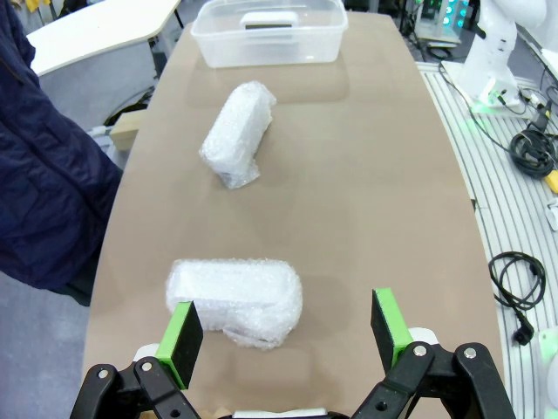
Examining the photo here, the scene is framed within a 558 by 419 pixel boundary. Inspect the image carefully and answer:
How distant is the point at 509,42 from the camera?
573mm

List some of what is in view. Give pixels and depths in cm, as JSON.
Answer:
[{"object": "container", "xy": [210, 43], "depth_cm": 57.3}]

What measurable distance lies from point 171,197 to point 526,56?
3.39m

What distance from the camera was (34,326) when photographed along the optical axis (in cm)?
128.0

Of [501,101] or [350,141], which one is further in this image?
[501,101]

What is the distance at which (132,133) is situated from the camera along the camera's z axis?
153.0cm

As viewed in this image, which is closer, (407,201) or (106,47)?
(407,201)

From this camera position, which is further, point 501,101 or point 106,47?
point 106,47

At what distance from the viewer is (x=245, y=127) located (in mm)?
455

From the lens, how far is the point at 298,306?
0.33 m

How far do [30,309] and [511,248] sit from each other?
211.0cm

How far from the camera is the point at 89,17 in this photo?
1.00 metres

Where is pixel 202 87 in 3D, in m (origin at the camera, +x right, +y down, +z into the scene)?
(-0.169, -0.270, 0.624)

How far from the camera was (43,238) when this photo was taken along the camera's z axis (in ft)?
1.51

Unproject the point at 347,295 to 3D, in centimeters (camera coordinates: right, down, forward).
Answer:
(8.5, 10.5, 40.2)

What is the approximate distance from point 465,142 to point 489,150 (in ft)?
0.24

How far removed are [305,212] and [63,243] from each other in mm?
451

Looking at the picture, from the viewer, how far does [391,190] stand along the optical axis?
476 millimetres
